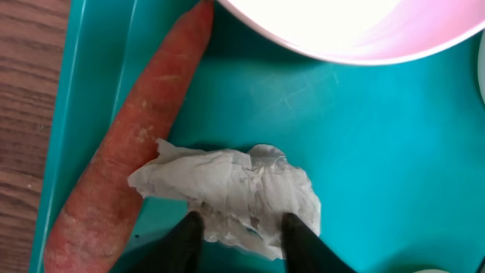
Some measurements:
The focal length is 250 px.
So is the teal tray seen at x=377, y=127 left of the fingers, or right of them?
right

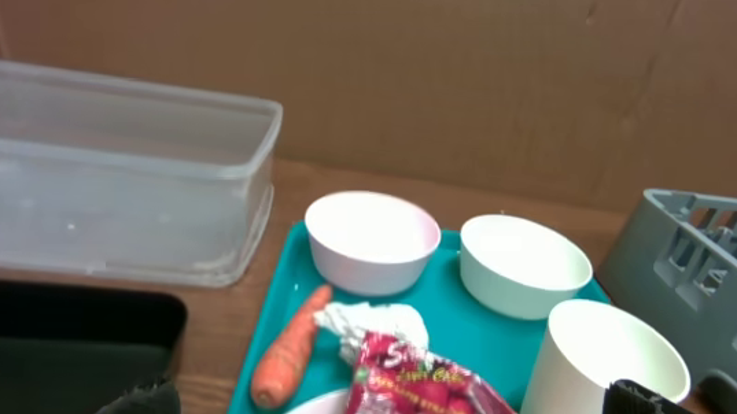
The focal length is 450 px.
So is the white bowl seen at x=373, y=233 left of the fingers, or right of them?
left

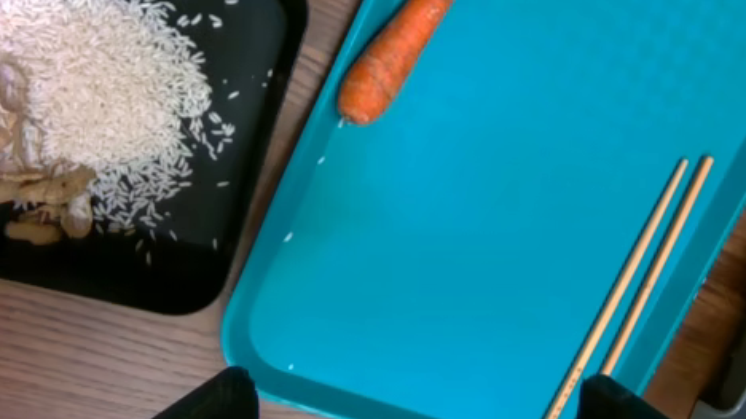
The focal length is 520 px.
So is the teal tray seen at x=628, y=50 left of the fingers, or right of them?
right

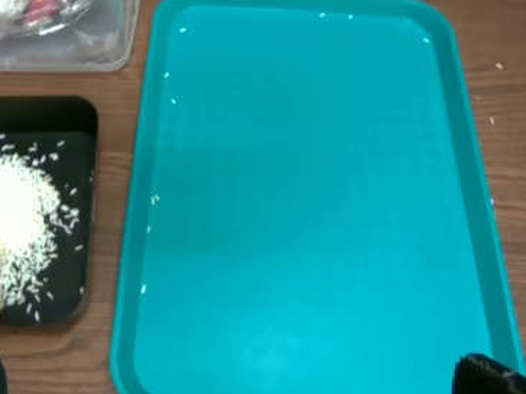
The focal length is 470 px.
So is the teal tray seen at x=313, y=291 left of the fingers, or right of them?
right

